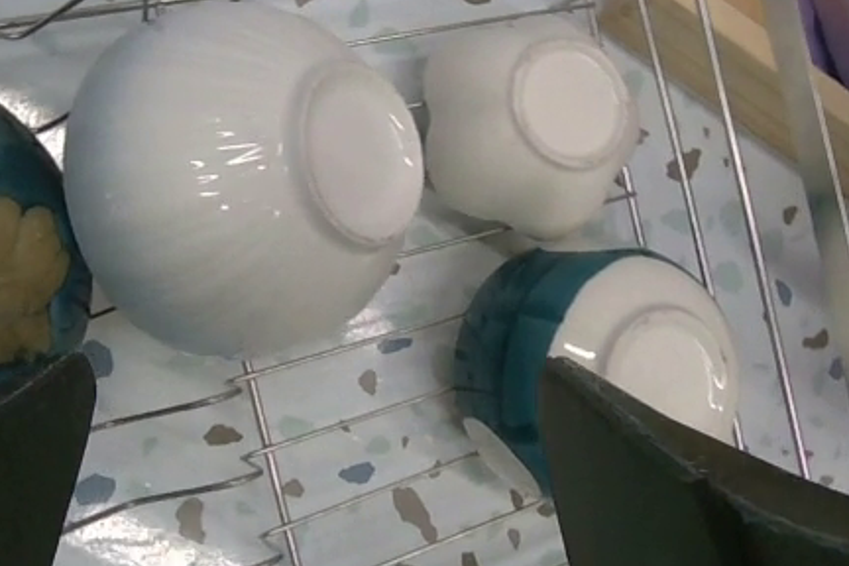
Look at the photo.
Judging by the image, how wide do you think the bowl at pixel [244, 168] is, in mm? Digits only.
104

Checking: how far is the bowl at pixel [244, 168] from my camera right now, in mm? Digits only.
202

